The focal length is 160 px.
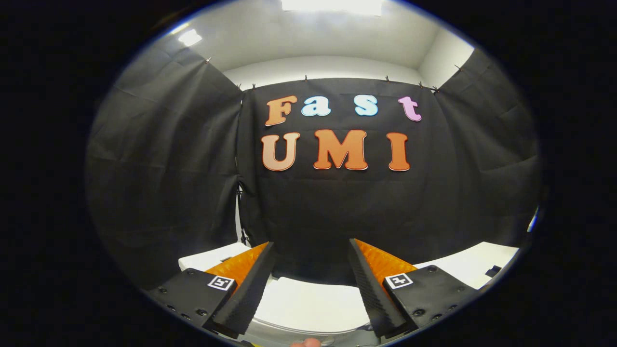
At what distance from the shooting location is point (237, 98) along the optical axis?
1367 millimetres

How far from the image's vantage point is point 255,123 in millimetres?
1420

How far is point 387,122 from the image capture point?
108.8 centimetres

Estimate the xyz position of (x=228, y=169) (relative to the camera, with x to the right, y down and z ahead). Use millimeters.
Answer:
(-779, -71, 1287)

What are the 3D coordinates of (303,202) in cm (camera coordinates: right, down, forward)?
(-7.3, 24.6, 123.8)

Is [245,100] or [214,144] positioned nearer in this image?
[214,144]

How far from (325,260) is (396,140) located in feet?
4.258

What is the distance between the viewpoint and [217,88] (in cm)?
102.4

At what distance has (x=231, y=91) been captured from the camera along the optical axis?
4.068 feet

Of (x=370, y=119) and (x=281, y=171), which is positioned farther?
(x=281, y=171)

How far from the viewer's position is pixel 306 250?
1.236 metres

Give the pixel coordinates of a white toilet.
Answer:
(308, 303)

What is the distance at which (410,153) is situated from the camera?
1.029m

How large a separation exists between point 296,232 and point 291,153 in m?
0.772

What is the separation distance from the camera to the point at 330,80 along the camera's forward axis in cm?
128.8

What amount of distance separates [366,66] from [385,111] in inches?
30.22

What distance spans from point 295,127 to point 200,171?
904mm

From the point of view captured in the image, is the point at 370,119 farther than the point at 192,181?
Yes
